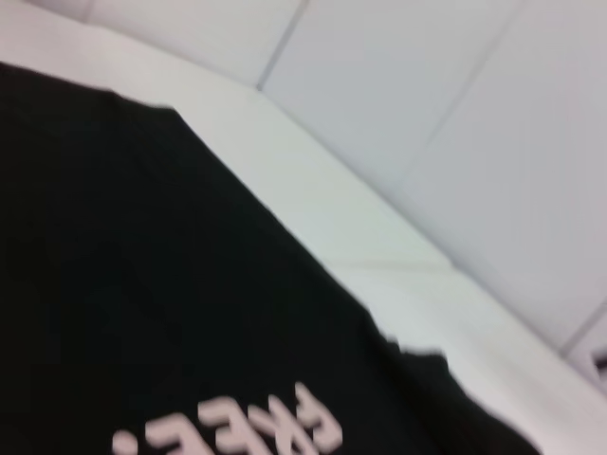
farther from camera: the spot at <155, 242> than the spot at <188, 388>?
yes
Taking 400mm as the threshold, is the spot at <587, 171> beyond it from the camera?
yes
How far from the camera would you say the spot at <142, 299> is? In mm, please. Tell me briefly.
In camera coordinates, the spot at <142, 299> has a depth of 402mm.
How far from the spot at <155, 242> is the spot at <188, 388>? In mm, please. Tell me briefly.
As the crow flies, the spot at <188, 388> to the spot at <155, 242> is 153mm.
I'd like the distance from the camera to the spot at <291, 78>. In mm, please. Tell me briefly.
The z-distance from the camera to the spot at <291, 78> is 1170mm.
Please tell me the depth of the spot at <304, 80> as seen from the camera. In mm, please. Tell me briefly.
The range from the camera to the spot at <304, 80> is 1151mm.
